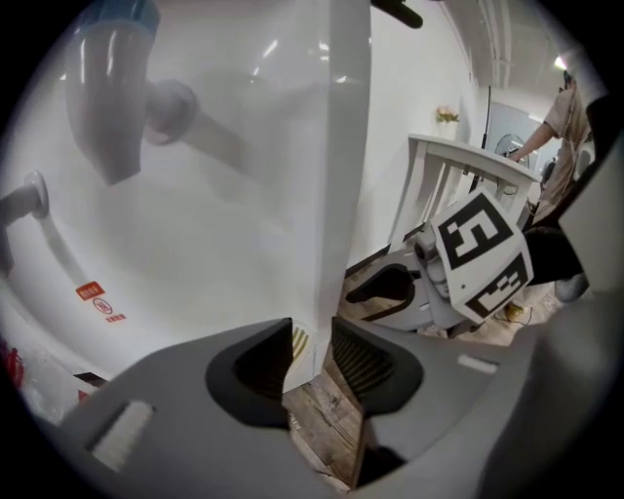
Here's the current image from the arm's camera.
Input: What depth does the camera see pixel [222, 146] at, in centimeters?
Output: 5.6 cm
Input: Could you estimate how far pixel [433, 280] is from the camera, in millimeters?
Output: 105 mm
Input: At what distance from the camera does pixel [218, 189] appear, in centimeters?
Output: 6.5 cm
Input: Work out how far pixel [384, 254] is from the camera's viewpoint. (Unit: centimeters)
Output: 95.2 cm
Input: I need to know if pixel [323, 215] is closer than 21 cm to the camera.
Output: yes
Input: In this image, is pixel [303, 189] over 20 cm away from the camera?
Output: no
